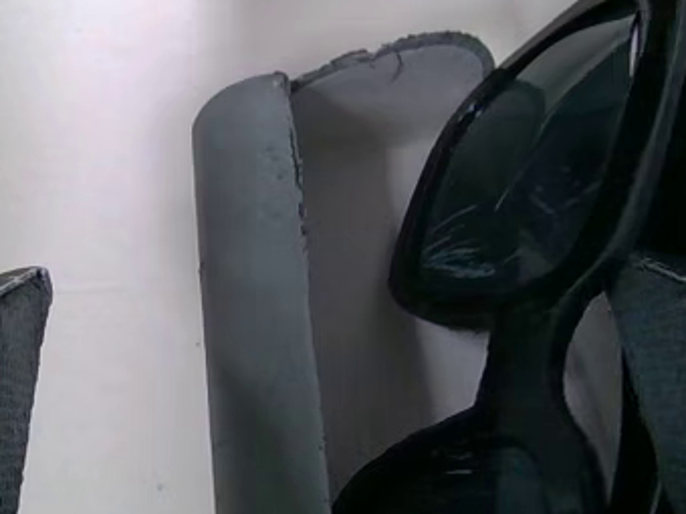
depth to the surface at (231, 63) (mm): 190
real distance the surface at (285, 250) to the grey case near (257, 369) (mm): 20
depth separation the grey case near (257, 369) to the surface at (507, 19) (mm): 83
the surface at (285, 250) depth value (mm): 119
